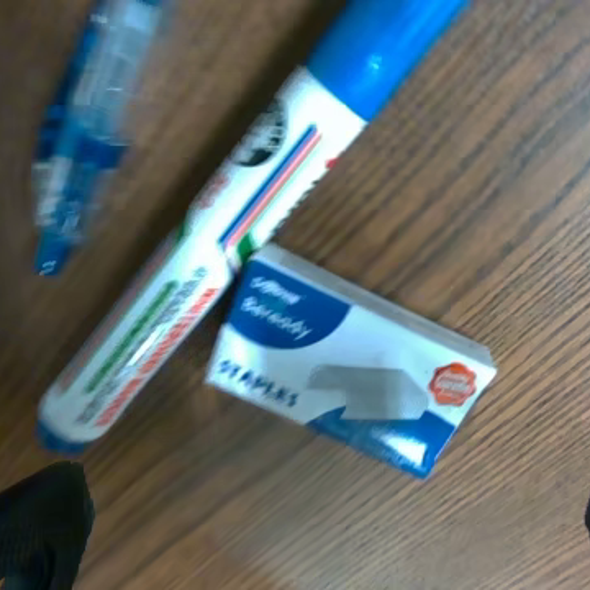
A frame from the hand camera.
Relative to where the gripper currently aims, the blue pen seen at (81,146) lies 5.0 cm to the left and 5.5 cm up.
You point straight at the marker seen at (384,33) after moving 0.7 cm to the right and 7.4 cm up.
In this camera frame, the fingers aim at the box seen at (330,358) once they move up.
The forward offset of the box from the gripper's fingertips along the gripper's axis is 1.8 cm.
